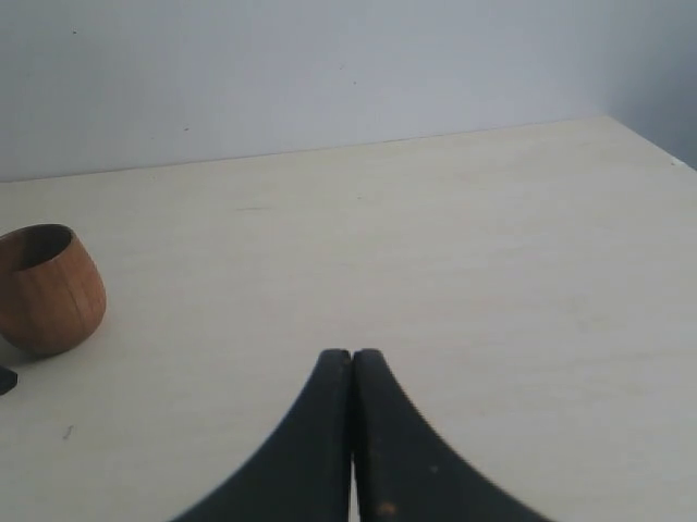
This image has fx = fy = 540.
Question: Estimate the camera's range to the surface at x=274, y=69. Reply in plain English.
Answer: The estimated depth of the surface at x=274, y=69 from the camera is 62.1 cm.

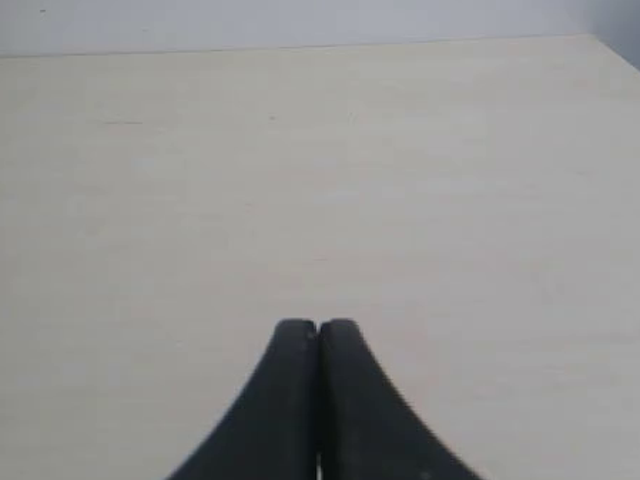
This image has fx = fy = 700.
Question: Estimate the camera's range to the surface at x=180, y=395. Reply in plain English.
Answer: The estimated depth of the surface at x=180, y=395 from the camera is 33.8 cm.

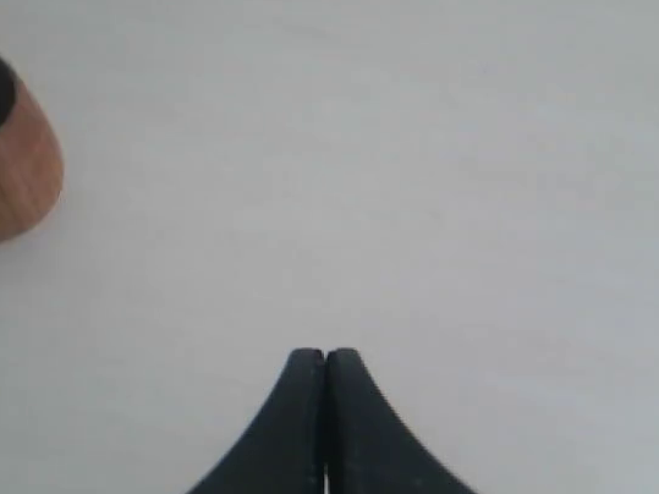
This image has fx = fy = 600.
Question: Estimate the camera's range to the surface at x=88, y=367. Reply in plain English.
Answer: The estimated depth of the surface at x=88, y=367 from the camera is 27.3 cm.

